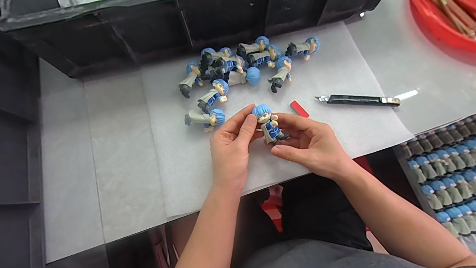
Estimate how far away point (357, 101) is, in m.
0.34
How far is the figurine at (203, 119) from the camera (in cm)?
32.6
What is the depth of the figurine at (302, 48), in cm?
36.4
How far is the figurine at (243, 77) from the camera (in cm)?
35.2
